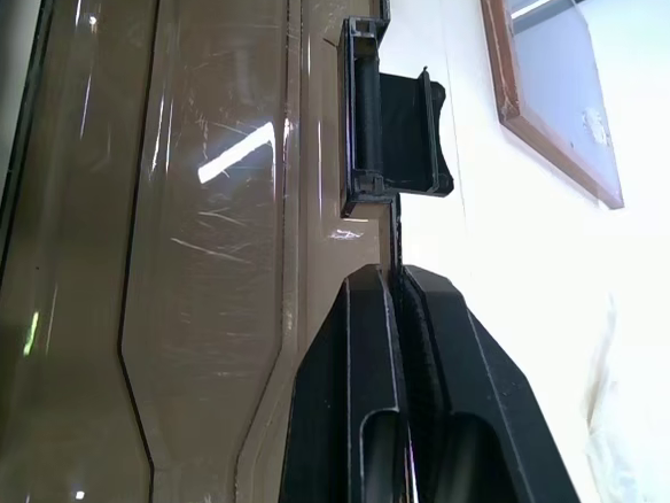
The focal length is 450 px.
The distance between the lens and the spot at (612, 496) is 36.3 centimetres.
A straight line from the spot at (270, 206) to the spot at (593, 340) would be 37.8 centimetres long.
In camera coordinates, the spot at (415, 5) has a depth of 31.0 centimetres.
